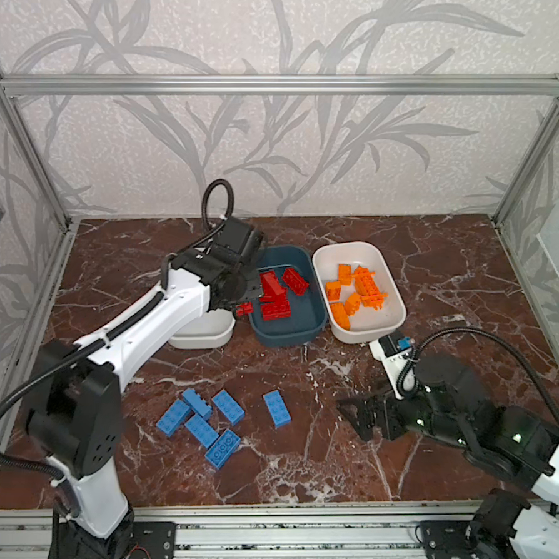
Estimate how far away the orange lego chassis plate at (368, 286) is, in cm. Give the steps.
Opposite edges: (356, 265), (379, 308)
Physical size ≈ 11.2 cm
Apparent size = √((379 - 356)² + (308 - 265)²) = 49 px
Focal length ≈ 460 px
Depth = focal length × physical size / apparent size = 460 × 11.2 / 49 = 105.1 cm
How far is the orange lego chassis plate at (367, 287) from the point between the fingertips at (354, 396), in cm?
33.3
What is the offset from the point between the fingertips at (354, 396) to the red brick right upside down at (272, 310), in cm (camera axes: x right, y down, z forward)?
-12.9, -11.1, 26.4
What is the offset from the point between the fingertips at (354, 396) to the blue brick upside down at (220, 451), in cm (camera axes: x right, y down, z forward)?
-22.8, 12.4, 7.8
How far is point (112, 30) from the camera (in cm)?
89.5
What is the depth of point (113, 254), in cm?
115.6
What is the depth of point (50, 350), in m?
0.481
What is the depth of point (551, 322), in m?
1.077
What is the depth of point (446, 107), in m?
1.034
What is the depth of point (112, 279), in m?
1.114
